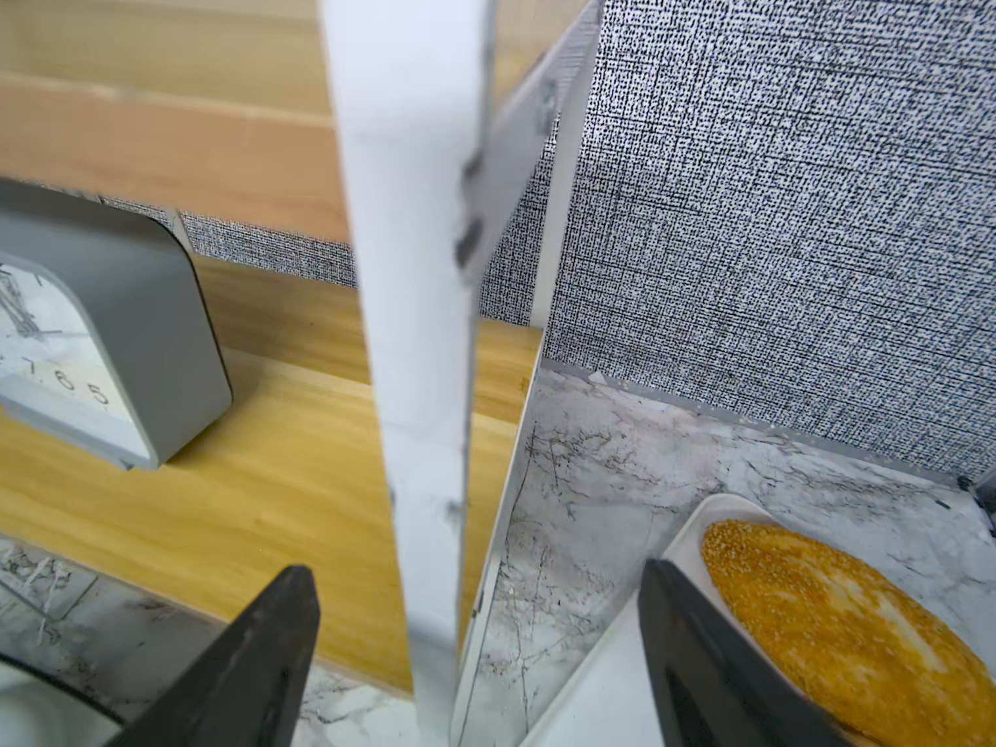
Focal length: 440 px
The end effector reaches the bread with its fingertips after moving 22 centimetres to the right, 18 centimetres down and 10 centimetres forward.
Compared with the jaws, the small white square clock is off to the left.
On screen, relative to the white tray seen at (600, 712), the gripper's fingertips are higher.
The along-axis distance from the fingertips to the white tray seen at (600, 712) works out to 9 centimetres.
